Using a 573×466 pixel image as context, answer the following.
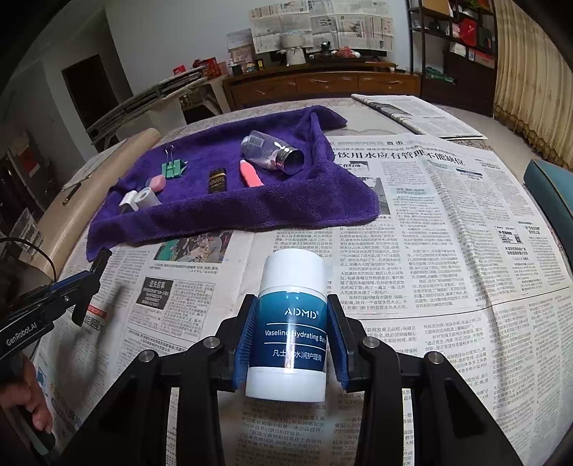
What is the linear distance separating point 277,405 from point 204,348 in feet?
0.246

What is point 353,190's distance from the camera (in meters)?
0.186

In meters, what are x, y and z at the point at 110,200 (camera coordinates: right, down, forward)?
(-0.285, -0.070, 0.257)

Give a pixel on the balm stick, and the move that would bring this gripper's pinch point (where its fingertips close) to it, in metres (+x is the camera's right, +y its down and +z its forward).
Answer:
[291, 323], offset (-0.001, -0.003, -0.039)

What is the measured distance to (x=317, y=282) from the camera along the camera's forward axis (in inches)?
4.27

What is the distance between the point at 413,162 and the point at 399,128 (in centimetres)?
11.9

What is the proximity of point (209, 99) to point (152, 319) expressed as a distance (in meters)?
2.203

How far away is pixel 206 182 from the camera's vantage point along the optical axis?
0.875 feet

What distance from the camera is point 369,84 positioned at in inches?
58.83

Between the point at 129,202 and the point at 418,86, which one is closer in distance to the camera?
the point at 129,202

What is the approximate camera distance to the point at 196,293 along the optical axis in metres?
0.170

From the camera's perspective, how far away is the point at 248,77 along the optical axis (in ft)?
5.217

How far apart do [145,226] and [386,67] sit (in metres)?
2.231

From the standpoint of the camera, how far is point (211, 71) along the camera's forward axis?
1.550 meters

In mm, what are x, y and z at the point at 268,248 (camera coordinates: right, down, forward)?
(-19, 3, 187)

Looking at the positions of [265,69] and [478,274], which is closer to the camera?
[478,274]

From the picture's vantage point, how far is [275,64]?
5.062 feet

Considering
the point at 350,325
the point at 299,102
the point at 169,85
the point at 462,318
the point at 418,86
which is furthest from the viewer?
the point at 418,86
